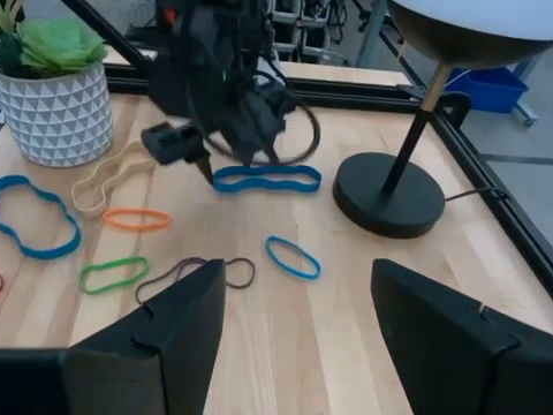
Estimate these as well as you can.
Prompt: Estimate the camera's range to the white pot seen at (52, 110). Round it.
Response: 0.43m

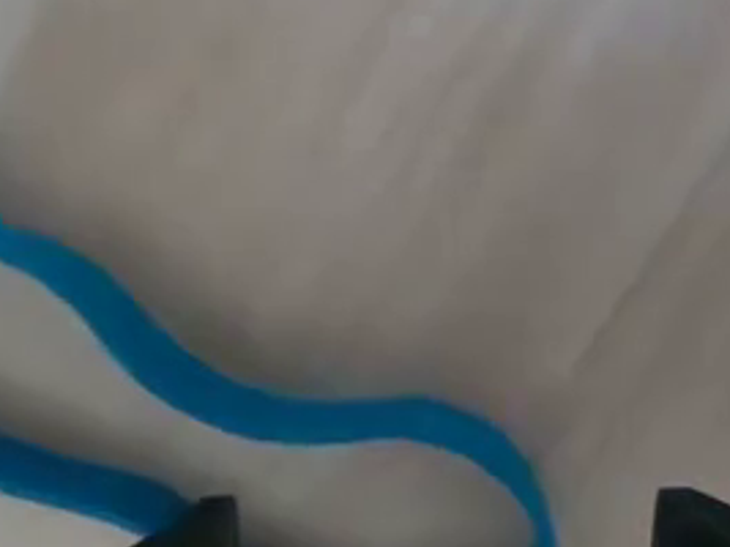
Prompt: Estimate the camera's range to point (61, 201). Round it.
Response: 0.13m

